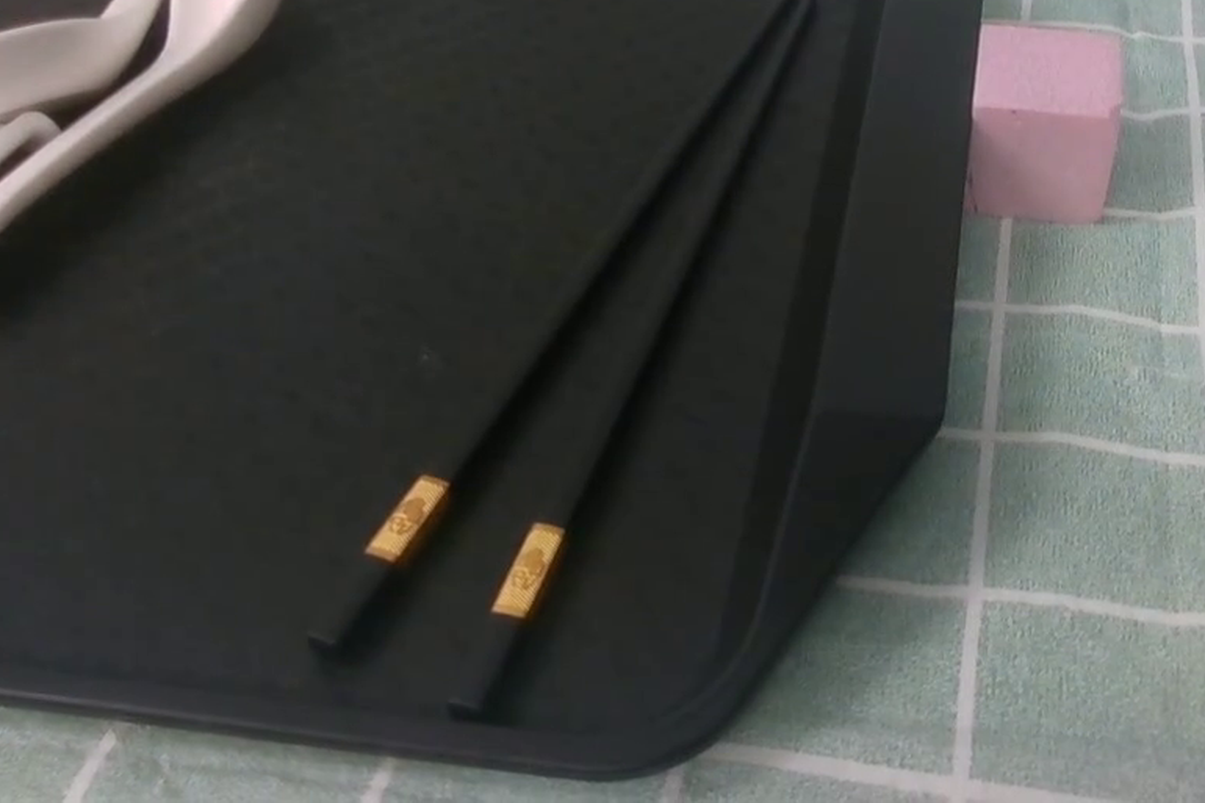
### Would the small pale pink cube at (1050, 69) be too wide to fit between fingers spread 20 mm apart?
Yes

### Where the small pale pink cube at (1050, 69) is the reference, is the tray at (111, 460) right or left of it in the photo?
Left

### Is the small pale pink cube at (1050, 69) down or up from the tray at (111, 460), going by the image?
Up

